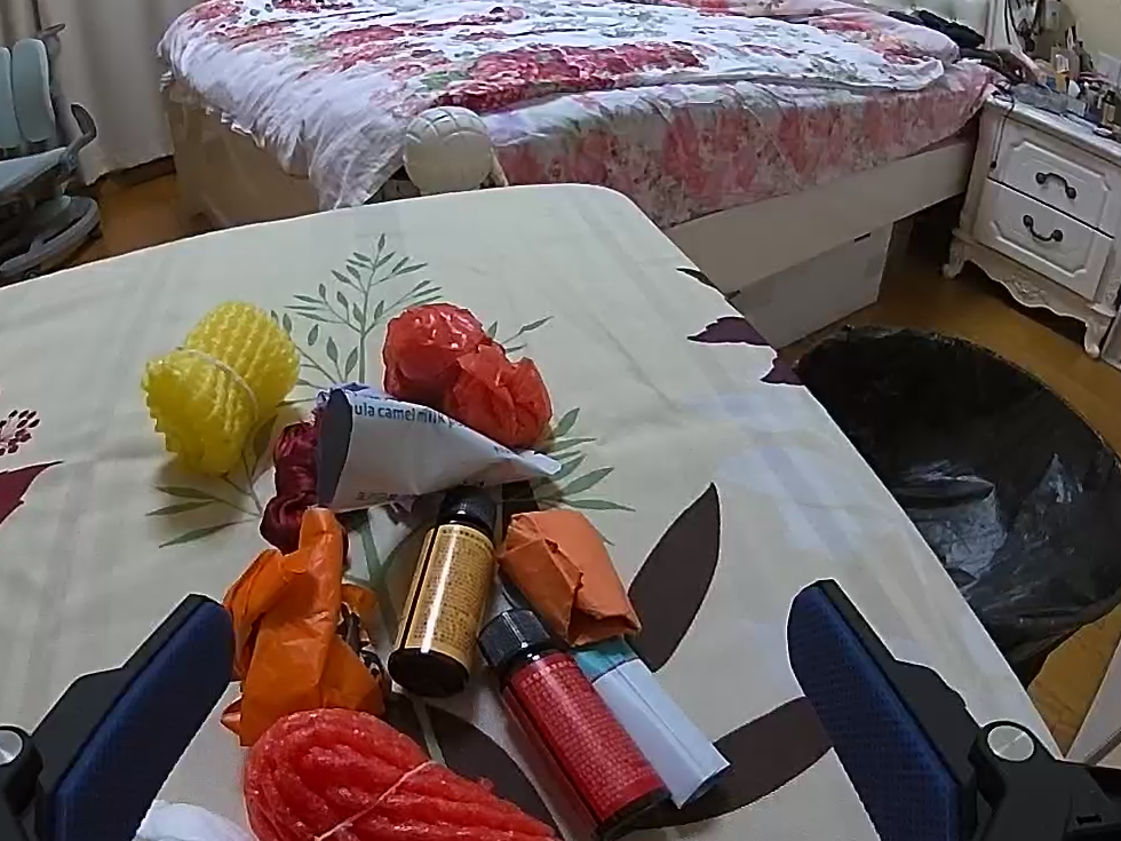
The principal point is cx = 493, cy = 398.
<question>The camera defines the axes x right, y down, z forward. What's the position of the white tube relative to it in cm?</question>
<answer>(4.3, 8.7, 17.5)</answer>
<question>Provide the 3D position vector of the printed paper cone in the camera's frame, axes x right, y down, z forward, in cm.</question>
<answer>(-2.7, 1.6, 22.3)</answer>
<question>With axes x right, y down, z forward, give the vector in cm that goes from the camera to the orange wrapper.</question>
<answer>(1.9, 5.0, 20.3)</answer>
